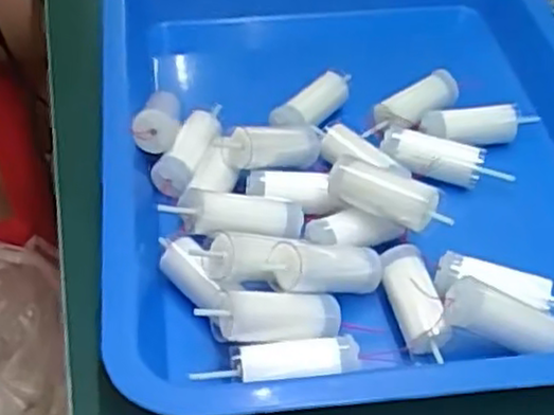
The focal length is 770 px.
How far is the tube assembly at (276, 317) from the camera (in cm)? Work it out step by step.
Edge pixels: (194, 314), (341, 314)
Actual size ≈ 6.0 cm
Apparent size = 341 - 194 = 147 px
Distance from the camera = focal length · actual size / apparent size = 770 · 6.0 / 147 = 31.4 cm
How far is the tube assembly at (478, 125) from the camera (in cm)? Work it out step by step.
Edge pixels: (418, 128), (539, 117)
Actual size ≈ 6.5 cm
Apparent size = √((539 - 418)² + (128 - 117)²) = 121 px
Distance from the camera = focal length · actual size / apparent size = 770 · 6.5 / 121 = 41.4 cm
